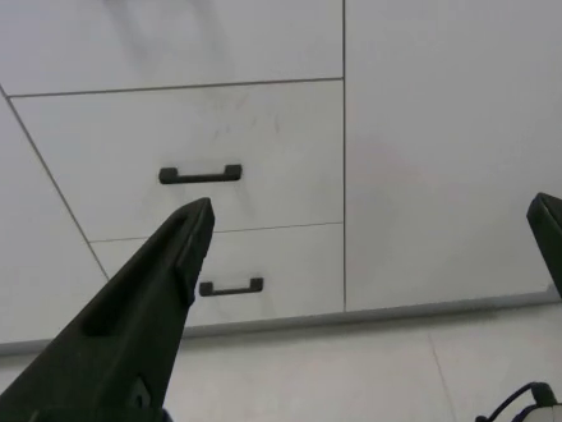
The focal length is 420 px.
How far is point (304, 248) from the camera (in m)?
0.648
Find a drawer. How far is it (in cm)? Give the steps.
Position in the image: (111, 136)
Edge pixels: (50, 169), (341, 152)
Apparent size = √((341 - 50)² + (169 - 152)²) = 291 px
True size ≈ 36.6 cm
Depth = focal length · true size / apparent size = 420 · 36.6 / 291 = 52.8 cm
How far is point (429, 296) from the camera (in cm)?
75.8
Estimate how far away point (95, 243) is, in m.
0.602
